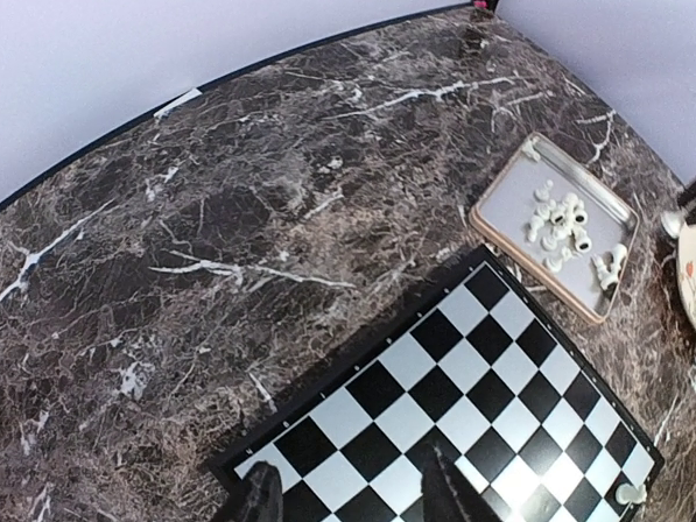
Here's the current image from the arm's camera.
- What's the distance to the point at [419, 195] from the camera position? I need it in centimeters.
= 36.9
- Please give distance of the point at [72, 115] from the point at [419, 195]. I need it in centimeters.
= 36.9
- How far back from the lens is the point at [157, 521]? I need it in centimeters.
= 22.3
- Check which of the point at [292, 223] and the point at [570, 37] is farther from the camera.
= point at [570, 37]
- What distance separates the point at [306, 472] from the camera? I need it in centimeters.
= 24.0
- What distance is the point at [457, 509] from the camera at? I need it in centimeters.
= 6.7
- In the actual world, the point at [457, 509] is how far from the point at [157, 521]? I need it in centimeters.
= 26.1
- In this picture, how far from the camera is the point at [72, 115]? I need it in centimeters.
= 33.3
